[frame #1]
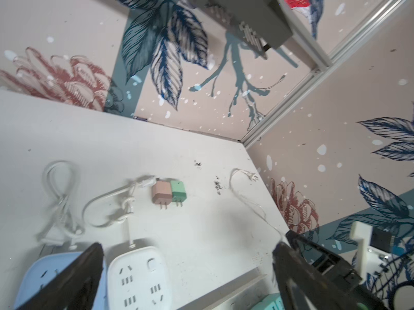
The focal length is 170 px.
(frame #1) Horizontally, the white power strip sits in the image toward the left.
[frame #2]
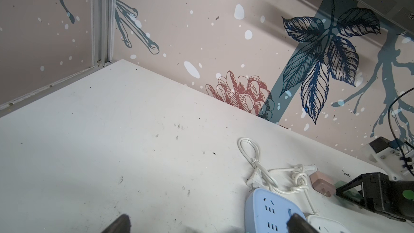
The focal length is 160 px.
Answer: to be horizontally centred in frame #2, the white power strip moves left.
